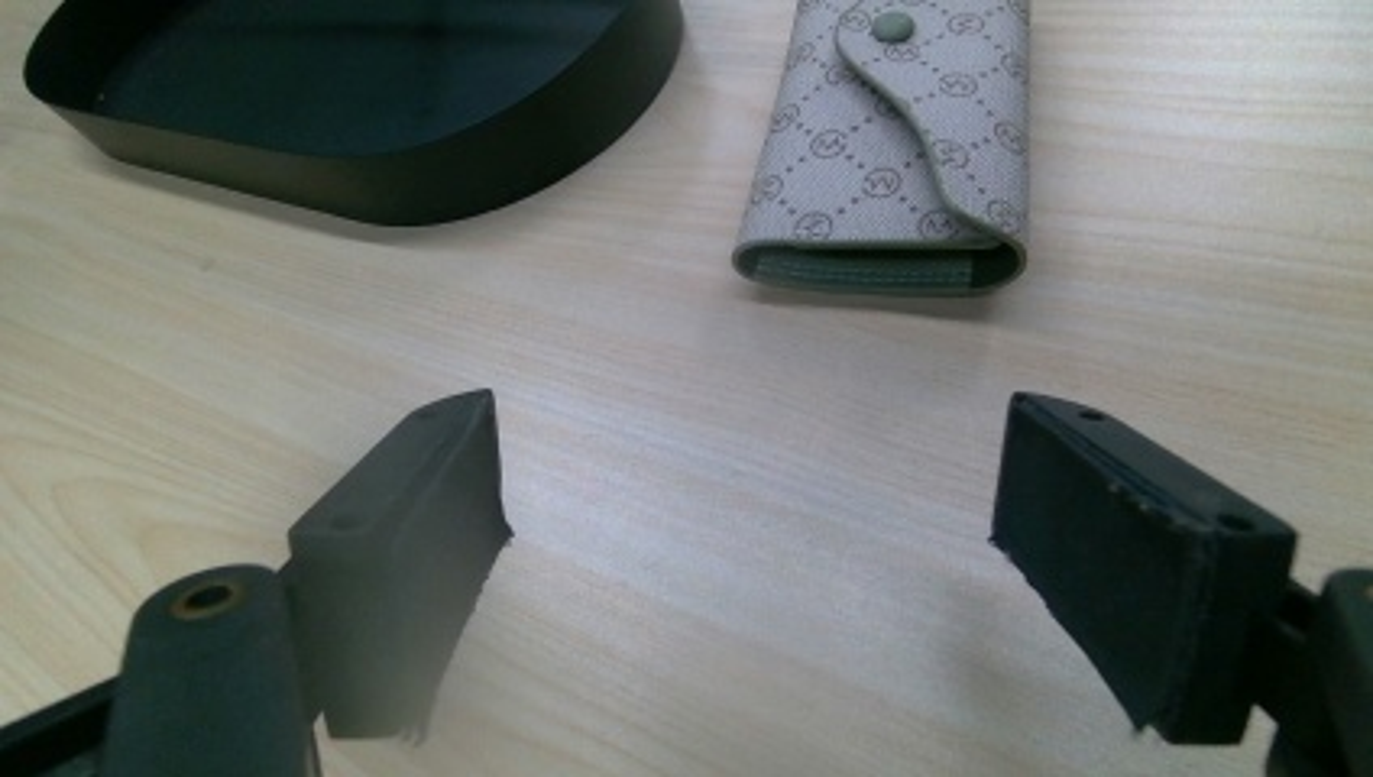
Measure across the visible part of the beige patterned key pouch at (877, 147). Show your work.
Physical span: about 6.1 cm
Opposite edges: (762, 147), (1028, 147)
Span in the image = 1028 - 762 = 266 px
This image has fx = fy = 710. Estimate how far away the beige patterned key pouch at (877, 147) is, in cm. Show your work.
Distance = focal length * physical span / span in the image = 710 * 6.1 / 266 = 16.3 cm
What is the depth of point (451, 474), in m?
0.08
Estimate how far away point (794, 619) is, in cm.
13.6
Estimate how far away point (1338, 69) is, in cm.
17.1
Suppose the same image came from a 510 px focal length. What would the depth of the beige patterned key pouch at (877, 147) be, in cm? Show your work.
Distance = focal length * physical span / span in the image = 510 * 6.1 / 266 = 11.7 cm
